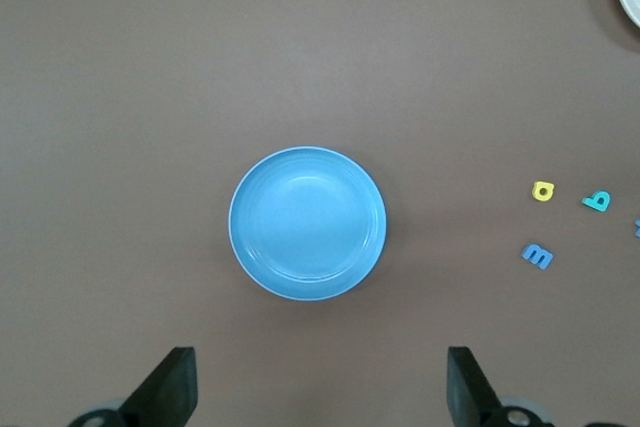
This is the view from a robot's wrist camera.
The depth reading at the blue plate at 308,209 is 0.55 metres.
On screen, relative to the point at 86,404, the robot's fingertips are higher.
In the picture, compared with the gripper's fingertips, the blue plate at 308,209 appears higher.
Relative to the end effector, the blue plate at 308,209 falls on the left.
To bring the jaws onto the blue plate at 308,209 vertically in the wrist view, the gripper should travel 0.01 metres up.
